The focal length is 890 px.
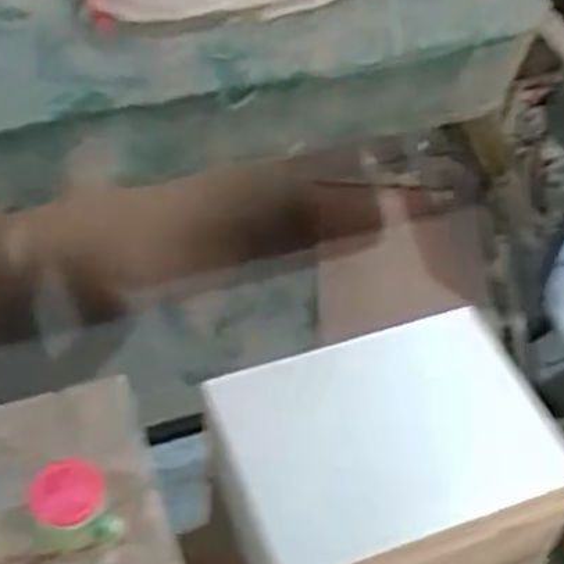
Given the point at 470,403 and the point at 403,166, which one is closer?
the point at 470,403

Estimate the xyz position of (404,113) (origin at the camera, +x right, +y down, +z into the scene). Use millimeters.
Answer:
(189, -259, 1358)

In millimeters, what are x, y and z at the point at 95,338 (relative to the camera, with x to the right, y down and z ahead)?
(-350, 105, 1689)

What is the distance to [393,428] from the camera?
1.237 metres

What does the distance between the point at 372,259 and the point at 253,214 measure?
0.367m

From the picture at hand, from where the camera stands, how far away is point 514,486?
120.0 centimetres

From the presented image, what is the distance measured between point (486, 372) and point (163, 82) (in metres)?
0.600

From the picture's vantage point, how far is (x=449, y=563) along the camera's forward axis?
1.143 metres

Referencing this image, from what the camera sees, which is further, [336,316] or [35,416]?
[336,316]

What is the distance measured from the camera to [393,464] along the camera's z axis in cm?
123.5

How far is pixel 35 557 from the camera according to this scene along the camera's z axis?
104.1 cm

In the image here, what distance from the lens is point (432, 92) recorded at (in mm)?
1425

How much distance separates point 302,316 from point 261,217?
13.21 inches

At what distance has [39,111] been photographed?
1211 mm

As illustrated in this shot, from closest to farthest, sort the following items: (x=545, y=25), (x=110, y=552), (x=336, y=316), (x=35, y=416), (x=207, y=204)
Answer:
(x=110, y=552), (x=35, y=416), (x=545, y=25), (x=336, y=316), (x=207, y=204)

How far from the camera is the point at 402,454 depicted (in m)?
1.233

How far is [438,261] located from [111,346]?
745mm

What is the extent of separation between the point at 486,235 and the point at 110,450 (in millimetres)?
1086

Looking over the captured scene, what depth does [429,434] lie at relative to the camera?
123.0 centimetres

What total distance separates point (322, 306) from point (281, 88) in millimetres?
661

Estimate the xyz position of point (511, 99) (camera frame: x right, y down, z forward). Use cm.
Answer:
(51.7, -41.1, 198.3)

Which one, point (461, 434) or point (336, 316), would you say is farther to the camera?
point (336, 316)

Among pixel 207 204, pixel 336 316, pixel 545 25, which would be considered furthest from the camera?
pixel 207 204
